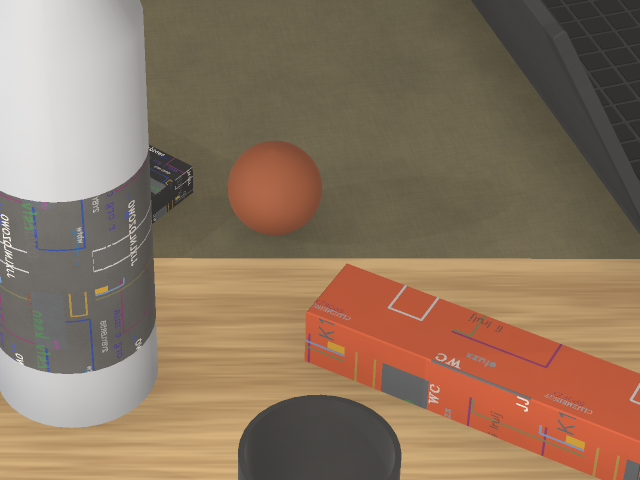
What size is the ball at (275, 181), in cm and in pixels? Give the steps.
Real span ≈ 5.4 cm
Edges: (275, 141), (275, 234)
Apparent span = 234 - 141 = 93 px
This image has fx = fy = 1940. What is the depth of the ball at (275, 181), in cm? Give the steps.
Depth = focal length × real span / apparent span = 1940 × 5.4 / 93 = 112.6 cm
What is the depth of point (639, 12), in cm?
132.4
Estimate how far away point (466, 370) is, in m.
1.02
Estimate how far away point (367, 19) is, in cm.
133.4
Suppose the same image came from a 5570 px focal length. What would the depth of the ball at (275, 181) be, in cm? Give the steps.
Depth = focal length × real span / apparent span = 5570 × 5.4 / 93 = 323.4 cm
